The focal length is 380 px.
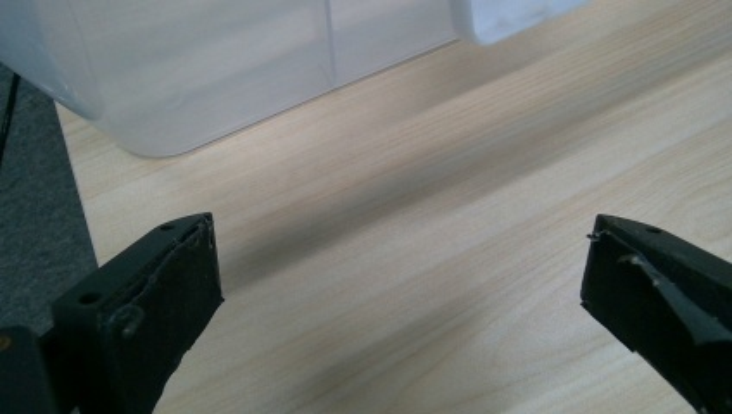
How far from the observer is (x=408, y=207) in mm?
146

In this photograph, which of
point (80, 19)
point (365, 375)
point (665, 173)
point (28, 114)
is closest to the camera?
point (365, 375)

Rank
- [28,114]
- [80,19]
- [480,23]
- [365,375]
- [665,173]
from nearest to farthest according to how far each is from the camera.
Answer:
[480,23] → [365,375] → [665,173] → [80,19] → [28,114]

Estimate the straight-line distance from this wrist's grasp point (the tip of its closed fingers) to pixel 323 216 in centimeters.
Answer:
4.1

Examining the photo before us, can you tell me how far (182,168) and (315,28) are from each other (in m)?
0.086

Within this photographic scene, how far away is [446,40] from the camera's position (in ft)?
0.557

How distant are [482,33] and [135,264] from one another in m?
0.103

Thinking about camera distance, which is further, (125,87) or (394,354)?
(125,87)

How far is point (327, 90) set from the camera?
0.161 m

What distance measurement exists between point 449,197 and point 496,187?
19 mm

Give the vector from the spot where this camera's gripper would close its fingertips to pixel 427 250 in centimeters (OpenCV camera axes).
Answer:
(1.3, 0.9, 2.7)

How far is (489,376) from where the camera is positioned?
127 millimetres

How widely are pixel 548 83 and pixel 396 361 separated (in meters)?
0.133

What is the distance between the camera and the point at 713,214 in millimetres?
146

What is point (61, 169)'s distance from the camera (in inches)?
31.85

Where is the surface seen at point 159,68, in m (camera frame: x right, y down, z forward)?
(-0.091, -0.061, 0.164)

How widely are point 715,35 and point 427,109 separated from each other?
142mm

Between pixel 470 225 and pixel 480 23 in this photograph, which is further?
pixel 470 225

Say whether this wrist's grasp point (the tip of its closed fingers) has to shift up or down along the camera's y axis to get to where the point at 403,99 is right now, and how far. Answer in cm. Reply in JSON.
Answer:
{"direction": "up", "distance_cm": 5.4}

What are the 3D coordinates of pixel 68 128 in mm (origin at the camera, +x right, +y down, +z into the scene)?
(-126, -33, 157)

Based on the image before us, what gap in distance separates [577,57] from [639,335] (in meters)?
0.138

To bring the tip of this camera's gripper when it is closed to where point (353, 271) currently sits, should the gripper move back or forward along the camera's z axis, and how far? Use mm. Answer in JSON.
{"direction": "forward", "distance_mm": 25}

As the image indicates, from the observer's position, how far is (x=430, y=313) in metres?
0.134

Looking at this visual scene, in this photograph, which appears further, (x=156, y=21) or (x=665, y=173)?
(x=156, y=21)

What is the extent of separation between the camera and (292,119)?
0.157 meters

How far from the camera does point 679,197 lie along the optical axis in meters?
0.148

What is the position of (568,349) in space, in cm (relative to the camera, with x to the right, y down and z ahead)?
(7.1, 5.0, 13.0)
